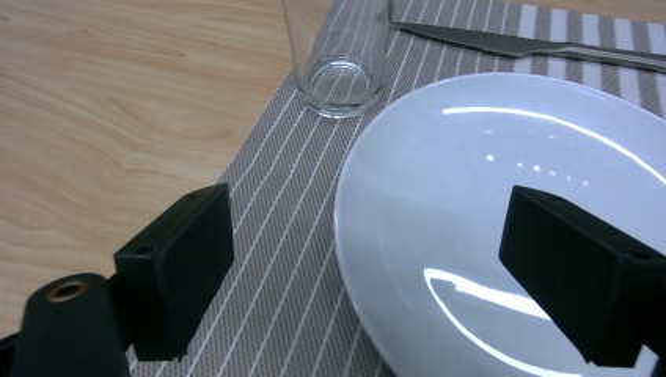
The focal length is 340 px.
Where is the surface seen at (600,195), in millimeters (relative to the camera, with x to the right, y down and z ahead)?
(145, 4, 183)

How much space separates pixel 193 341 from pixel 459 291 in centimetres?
12.4

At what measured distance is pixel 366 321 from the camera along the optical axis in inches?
5.53

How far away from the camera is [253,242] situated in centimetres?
17.9

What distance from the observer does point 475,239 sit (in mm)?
172

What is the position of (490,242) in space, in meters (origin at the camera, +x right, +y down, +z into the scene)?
(0.080, 0.027, 0.171)

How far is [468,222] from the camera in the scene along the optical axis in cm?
17.7

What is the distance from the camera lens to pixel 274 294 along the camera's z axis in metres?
0.17

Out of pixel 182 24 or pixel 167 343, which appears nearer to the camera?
pixel 167 343

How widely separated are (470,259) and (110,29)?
1.078 feet

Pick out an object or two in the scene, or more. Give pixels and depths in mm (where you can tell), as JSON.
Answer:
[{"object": "glass", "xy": [341, 52]}, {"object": "knife", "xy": [536, 44], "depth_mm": 247}, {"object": "striped mat", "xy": [289, 236], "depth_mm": 180}, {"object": "plate", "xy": [473, 195], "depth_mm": 185}]

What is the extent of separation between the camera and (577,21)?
26.7 centimetres

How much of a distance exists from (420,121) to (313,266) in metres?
0.11

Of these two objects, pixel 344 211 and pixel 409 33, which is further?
pixel 409 33

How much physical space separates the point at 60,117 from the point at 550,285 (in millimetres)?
293

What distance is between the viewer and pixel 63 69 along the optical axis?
0.26 meters

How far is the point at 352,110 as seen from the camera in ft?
0.70
